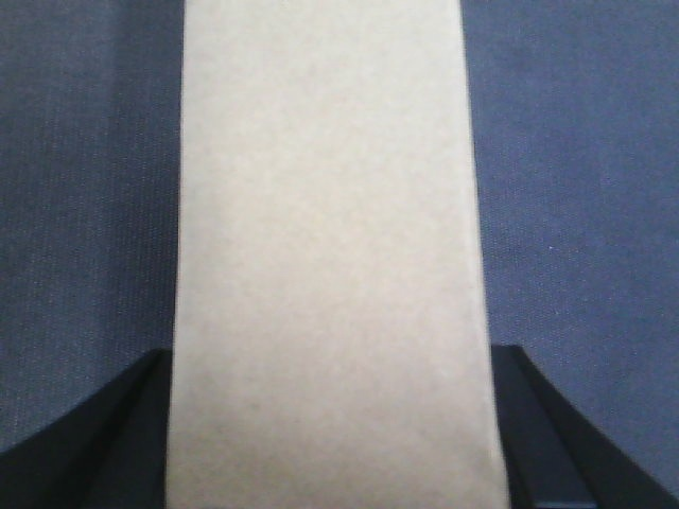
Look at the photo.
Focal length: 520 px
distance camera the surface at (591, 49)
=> 357 mm
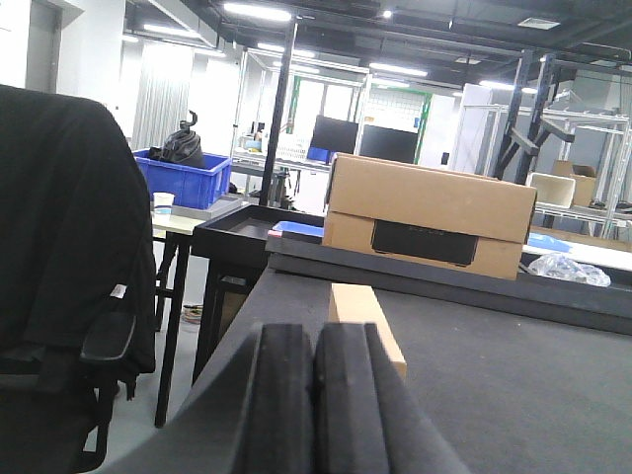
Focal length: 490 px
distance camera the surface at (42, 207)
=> 1092 mm
